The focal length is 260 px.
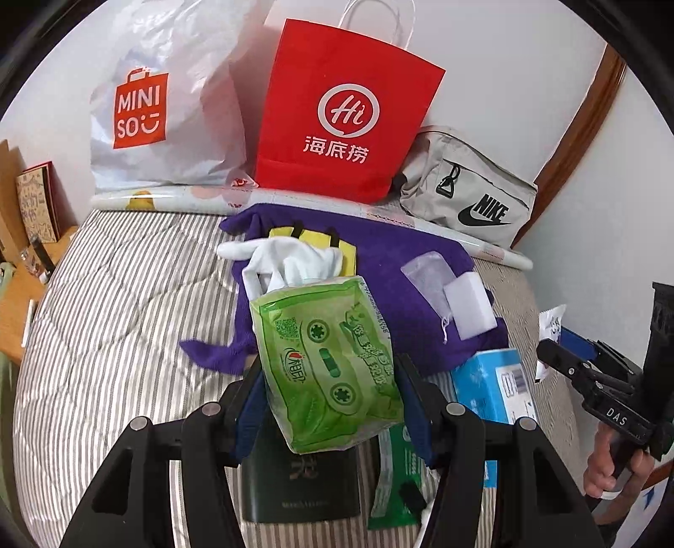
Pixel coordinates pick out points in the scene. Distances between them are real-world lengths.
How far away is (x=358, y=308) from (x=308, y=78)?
31.1 cm

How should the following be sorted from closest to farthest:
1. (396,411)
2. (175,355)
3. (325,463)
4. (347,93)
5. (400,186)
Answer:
(396,411) < (325,463) < (175,355) < (347,93) < (400,186)

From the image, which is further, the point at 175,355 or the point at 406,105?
the point at 406,105

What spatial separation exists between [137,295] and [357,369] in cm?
25.9

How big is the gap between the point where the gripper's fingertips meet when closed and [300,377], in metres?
0.04

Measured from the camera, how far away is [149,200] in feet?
0.88

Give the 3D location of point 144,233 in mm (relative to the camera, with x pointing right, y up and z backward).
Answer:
(-249, 78, -270)

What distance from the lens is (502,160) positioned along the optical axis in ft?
1.58

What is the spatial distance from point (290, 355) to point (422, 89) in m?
0.38

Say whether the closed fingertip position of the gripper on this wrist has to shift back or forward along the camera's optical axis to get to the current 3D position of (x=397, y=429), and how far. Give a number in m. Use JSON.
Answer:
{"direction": "forward", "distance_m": 0.094}

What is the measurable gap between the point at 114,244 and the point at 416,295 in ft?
1.36

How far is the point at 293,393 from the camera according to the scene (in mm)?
94

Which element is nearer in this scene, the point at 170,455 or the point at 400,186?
the point at 170,455

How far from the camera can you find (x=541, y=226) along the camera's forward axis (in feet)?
1.83

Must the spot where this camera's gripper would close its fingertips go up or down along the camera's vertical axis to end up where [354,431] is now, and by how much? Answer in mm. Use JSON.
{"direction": "down", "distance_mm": 21}

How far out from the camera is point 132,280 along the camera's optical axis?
233 millimetres

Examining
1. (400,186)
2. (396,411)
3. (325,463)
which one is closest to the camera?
(396,411)

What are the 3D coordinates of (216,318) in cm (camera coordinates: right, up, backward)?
(-11.8, -2.7, -24.5)

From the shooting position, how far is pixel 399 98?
0.904ft

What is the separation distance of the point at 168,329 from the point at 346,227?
25.3 cm

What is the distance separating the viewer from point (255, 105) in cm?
29.4

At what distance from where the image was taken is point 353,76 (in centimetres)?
24.7

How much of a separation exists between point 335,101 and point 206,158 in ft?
0.61

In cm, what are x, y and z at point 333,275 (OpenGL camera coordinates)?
(0.1, 1.7, -24.9)

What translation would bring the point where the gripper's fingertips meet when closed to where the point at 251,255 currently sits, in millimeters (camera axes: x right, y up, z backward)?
(-76, 70, -102)

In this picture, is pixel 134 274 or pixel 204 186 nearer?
pixel 134 274

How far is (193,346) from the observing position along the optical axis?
0.631ft
